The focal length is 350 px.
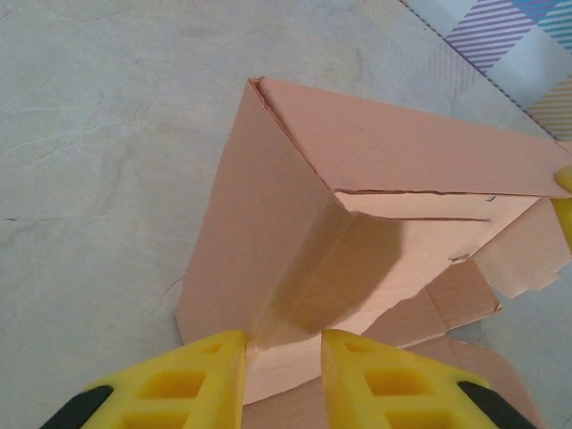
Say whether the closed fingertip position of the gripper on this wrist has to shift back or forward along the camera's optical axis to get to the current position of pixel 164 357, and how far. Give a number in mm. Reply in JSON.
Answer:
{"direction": "back", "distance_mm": 19}

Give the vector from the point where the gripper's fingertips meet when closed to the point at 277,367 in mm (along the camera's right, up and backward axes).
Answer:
(-2, -10, -12)

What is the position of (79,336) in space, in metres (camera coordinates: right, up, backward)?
(-0.071, -0.043, -0.123)

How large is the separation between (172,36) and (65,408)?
0.794 ft

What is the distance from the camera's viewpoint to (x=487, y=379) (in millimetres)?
197

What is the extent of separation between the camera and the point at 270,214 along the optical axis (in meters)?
0.074

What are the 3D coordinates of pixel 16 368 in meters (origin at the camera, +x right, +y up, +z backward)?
(-0.085, -0.049, -0.111)

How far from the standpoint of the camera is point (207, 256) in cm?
10.6

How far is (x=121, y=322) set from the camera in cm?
13.2

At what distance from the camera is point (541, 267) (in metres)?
0.140

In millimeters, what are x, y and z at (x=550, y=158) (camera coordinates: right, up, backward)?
(95, 20, -122)

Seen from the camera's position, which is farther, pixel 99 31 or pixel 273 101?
pixel 99 31

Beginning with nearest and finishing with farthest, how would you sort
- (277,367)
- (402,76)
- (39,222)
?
(277,367), (39,222), (402,76)

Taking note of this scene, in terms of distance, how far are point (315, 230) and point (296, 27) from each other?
1.047ft

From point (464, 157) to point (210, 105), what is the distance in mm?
165

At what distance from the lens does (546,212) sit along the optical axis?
118 mm

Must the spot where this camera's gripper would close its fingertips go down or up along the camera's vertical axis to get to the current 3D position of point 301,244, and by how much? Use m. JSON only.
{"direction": "up", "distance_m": 0.030}

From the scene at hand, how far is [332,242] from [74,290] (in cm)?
11.1

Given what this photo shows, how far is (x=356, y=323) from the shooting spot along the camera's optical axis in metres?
0.107

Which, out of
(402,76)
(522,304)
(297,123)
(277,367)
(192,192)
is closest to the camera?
(297,123)

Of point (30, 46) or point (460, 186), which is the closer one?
point (460, 186)

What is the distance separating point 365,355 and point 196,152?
0.489ft

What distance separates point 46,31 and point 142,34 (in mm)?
55

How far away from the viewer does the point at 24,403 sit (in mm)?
108

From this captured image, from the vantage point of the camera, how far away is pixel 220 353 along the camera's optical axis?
7.6 cm

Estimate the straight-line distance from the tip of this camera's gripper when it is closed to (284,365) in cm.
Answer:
1.7

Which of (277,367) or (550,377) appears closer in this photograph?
(277,367)
